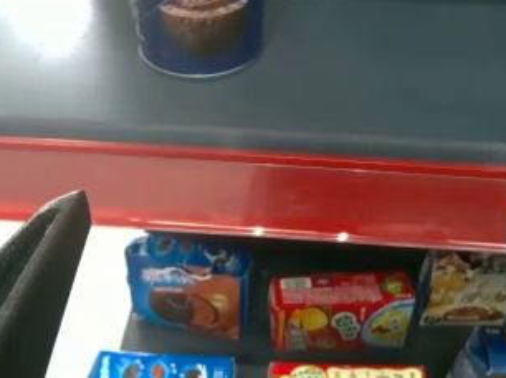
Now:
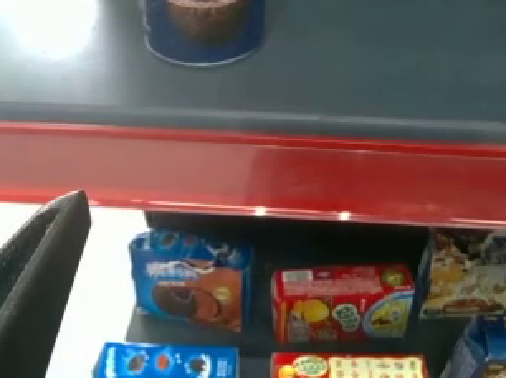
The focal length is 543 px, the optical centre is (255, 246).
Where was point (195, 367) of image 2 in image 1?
[191, 377]
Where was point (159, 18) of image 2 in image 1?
[153, 28]
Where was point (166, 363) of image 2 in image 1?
[161, 373]
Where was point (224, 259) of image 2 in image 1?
[221, 266]
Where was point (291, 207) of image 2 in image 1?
[290, 227]
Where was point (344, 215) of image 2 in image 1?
[344, 236]
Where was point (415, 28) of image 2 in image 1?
[420, 38]
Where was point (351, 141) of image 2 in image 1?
[352, 159]
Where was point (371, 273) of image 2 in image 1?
[370, 281]
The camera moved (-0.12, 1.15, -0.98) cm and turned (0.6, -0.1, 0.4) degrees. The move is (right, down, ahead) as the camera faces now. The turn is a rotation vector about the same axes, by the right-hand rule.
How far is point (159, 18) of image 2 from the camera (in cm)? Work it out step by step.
Same point in image 1: (153, 28)
Lens distortion: small
Corrected for the turn = (153, 28) rotated by (-0.6, 0.1, -0.4) degrees = (153, 35)
Disparity in y = 35 − 18 = 17 px
Pixels from centre = 35 − 246 = -211 px
Depth = (focal length × move down − pixels from centre × move ahead) / disparity = (543 × 1.15 − (-211) × (-0.98)) / 17 = (624.45 − 206.78) / 17 = 417.67 / 17 = 24.6 cm
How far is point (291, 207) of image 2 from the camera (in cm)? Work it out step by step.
Same point in image 1: (290, 227)
Lens distortion: small
Corrected for the turn = (290, 227) rotated by (-0.6, 0.1, -0.4) degrees = (291, 232)
Disparity in y = 232 − 207 = 25 px
Pixels from centre = 232 − 246 = -14 px
Depth = (focal length × move down − pixels from centre × move ahead) / disparity = (543 × 1.15 − (-14) × (-0.98)) / 25 = (624.45 − 13.72) / 25 = 610.73 / 25 = 24.4 cm
